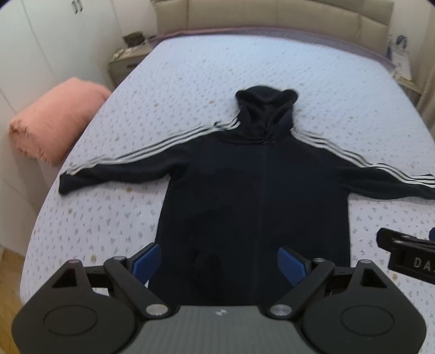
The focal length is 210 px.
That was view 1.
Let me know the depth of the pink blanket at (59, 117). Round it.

0.81 metres

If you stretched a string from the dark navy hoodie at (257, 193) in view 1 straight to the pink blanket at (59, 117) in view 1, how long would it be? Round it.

0.99 metres

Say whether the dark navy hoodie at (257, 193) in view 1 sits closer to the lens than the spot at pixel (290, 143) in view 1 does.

Yes

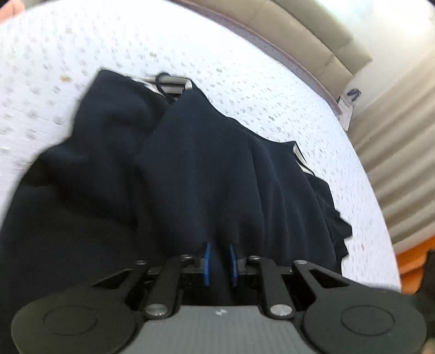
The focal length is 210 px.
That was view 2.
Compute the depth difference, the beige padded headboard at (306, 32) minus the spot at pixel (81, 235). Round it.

0.96 metres

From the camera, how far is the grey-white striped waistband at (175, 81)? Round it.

0.27 metres

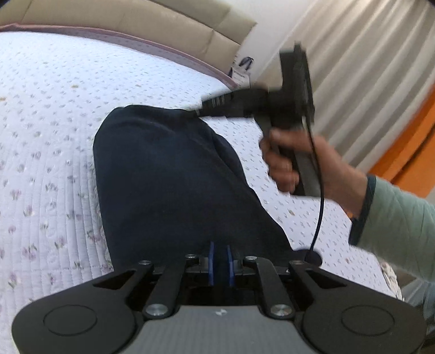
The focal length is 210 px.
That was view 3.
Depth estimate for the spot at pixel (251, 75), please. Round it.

1.95 metres

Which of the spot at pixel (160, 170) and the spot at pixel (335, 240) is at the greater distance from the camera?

The spot at pixel (335, 240)

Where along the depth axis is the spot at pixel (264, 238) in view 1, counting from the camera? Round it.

0.48 metres

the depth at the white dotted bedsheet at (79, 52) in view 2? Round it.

0.24 metres

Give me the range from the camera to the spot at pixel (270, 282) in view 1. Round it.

0.42 metres

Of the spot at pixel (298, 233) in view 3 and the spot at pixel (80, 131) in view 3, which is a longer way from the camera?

The spot at pixel (298, 233) in view 3

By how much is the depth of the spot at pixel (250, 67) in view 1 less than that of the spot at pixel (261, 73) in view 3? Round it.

0.94 metres

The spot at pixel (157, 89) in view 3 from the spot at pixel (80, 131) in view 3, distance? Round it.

0.41 metres

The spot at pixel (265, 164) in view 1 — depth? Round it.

0.61 metres

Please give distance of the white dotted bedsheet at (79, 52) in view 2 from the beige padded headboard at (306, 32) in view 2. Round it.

1.42 metres

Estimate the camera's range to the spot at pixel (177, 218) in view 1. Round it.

0.53 metres

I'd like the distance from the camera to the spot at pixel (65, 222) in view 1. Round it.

0.55 metres

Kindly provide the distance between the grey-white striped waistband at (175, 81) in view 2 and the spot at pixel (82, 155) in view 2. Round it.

0.17 metres

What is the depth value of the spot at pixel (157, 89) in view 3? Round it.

0.66 metres

